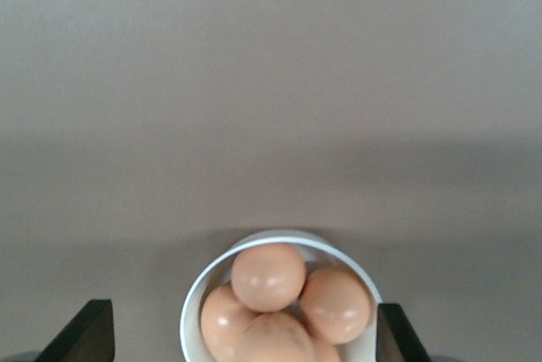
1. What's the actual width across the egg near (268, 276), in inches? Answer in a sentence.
Width-wise, the egg near (268, 276) comes in at 1.6 in.
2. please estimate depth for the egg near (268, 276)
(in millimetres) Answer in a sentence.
The egg near (268, 276) sits 243 mm from the camera.
